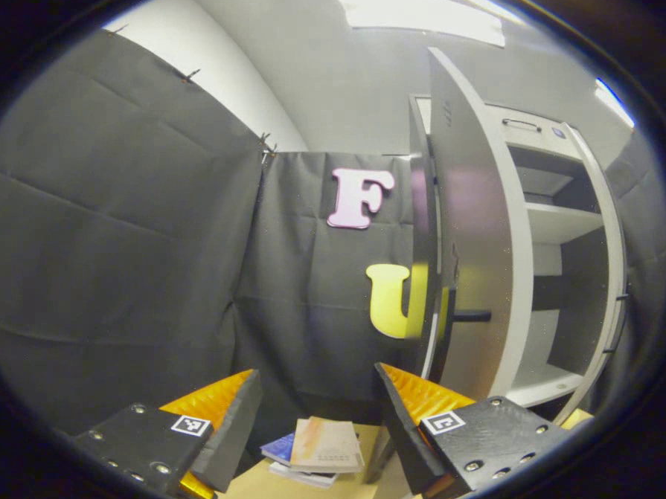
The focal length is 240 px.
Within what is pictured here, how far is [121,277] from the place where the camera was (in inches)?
17.43

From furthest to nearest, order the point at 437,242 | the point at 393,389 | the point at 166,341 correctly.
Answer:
the point at 166,341 → the point at 437,242 → the point at 393,389

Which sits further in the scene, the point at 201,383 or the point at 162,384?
the point at 201,383

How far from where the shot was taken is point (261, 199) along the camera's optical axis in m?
1.050

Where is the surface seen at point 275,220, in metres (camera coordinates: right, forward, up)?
(-0.248, 1.009, 0.145)

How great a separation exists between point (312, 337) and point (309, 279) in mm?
261

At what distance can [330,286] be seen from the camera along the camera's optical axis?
90.1cm

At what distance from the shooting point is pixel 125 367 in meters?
0.392

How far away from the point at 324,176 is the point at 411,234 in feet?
1.706

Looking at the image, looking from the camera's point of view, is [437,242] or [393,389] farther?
[437,242]

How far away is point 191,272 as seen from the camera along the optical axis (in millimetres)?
697

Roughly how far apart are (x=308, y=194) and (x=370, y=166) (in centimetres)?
36.0

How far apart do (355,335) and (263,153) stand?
1.094 m

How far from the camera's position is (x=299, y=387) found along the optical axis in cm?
80.9

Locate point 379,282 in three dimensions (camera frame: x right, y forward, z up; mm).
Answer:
(172, 862, -140)

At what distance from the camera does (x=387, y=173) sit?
1057 mm

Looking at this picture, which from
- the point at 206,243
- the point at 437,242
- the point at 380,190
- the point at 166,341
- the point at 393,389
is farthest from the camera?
the point at 380,190

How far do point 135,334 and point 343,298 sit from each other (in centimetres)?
73.3

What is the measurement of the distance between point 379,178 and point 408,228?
318 mm

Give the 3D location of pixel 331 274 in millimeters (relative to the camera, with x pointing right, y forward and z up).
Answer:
(-5, 917, -108)

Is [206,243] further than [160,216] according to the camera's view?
Yes

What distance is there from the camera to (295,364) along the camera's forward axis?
32.52 inches

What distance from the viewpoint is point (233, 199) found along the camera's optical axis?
920mm
